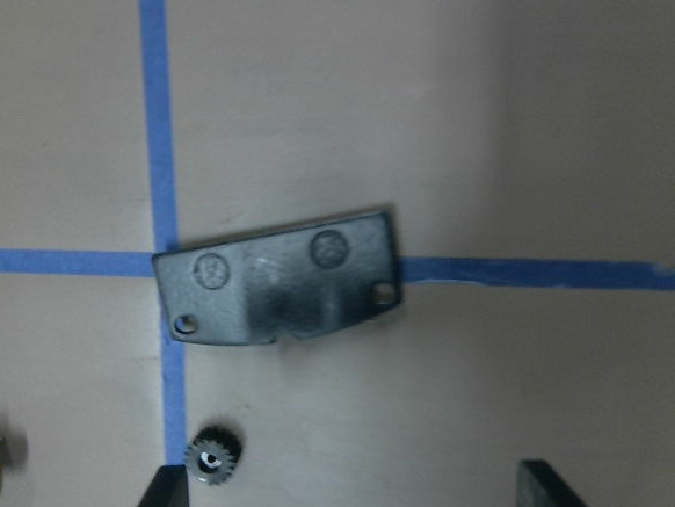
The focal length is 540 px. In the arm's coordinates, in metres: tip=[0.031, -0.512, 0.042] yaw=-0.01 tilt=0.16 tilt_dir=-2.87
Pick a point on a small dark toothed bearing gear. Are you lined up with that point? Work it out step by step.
Small dark toothed bearing gear: pixel (212, 455)
Spot straight below the gripper: (359, 404)
Gap right in the picture: about -0.061 m
Gap up in the picture: about -0.024 m
Picture right, in the arm's axes = (cos(yaw), sin(yaw)) = (cos(-0.01), sin(-0.01)) = (1.000, -0.010)
Picture up, in the arm's axes = (-sin(yaw), cos(yaw)) = (0.010, 1.000)
Move = gap right * picture right + gap up * picture up = -0.061 * (1.000, -0.010) + (-0.024) * (0.010, 1.000) = (-0.061, -0.023) m
Goal = tip + move = (0.031, -0.512) + (-0.061, -0.023) = (-0.030, -0.535) m
Length of the move = sqrt((-0.061)^2 + (-0.023)^2) = 0.065 m
Lined up (within 0.02 m)? 0.065 >= 0.02, so no
